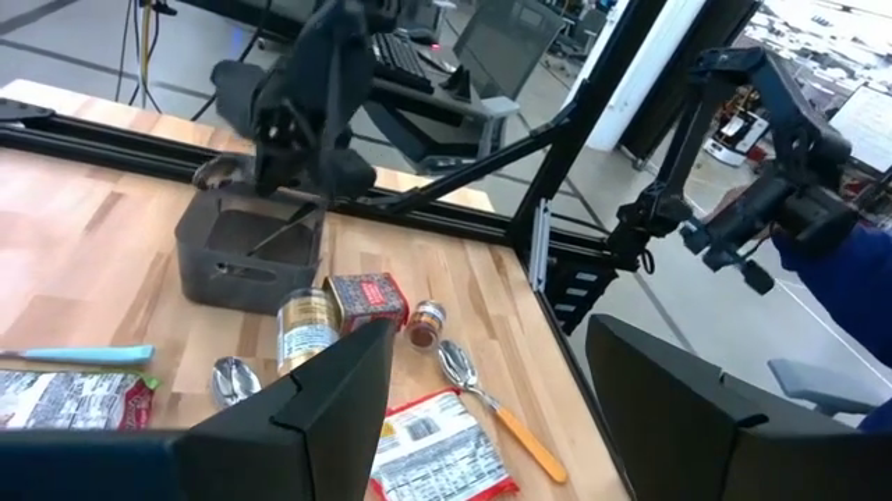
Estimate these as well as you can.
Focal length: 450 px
Hey, is the dark grey bin seen at (233, 280) within 0.6 m of your fingertips right now? True or false? True.
Left/right offset of the gold-lidded jar seen at (308, 317) with respect to the end effector? Reply in plain English. Measured left/right from the fingertips, the gold-lidded jar seen at (308, 317) sits 0.146 m to the left.
How far away along the pointing direction is the gold-lidded jar seen at (308, 317) from the gripper fingertips? Reply in plain English. Counting only the direction the gripper points, the gold-lidded jar seen at (308, 317) is ahead of the jaw tips by 0.287 m.
